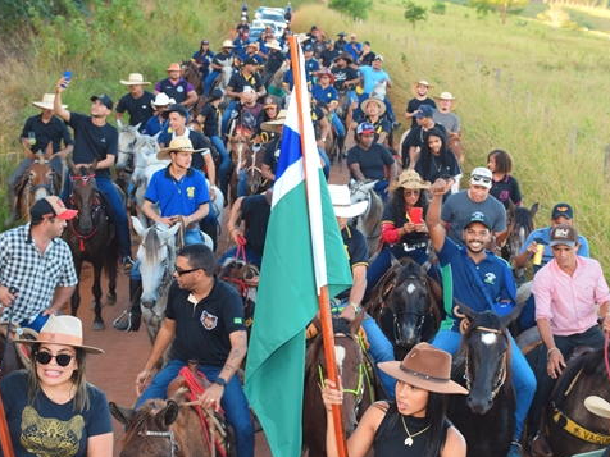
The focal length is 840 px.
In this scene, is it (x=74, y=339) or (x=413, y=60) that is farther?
(x=413, y=60)

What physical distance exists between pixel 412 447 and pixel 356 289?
3.42 metres

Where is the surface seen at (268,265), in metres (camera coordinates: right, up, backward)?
(-0.23, -0.23, -5.26)

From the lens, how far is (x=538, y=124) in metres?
18.2

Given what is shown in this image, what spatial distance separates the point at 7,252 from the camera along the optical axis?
701 cm

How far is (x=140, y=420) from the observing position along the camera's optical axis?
4.94m

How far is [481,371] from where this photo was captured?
19.4 feet

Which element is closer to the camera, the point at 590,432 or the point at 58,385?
the point at 58,385

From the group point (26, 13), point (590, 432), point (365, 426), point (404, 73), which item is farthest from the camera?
point (404, 73)

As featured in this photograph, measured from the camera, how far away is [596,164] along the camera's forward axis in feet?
48.4

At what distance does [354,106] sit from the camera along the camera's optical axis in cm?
2041

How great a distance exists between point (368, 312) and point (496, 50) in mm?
35856

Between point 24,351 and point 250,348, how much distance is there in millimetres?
1739

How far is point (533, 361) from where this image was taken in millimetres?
7624

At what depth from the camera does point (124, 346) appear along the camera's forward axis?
408 inches

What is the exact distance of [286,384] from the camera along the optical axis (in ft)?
17.4

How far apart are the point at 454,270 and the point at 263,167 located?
536cm

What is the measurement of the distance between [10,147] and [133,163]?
227 cm

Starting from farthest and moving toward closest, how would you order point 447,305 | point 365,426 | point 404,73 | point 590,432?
point 404,73, point 447,305, point 590,432, point 365,426

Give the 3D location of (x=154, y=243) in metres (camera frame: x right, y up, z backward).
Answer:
(-1.50, -0.15, -8.47)

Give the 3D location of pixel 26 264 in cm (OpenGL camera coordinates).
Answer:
(-229, -30, -702)

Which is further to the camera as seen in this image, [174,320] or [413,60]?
[413,60]

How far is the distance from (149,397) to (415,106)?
12177 mm
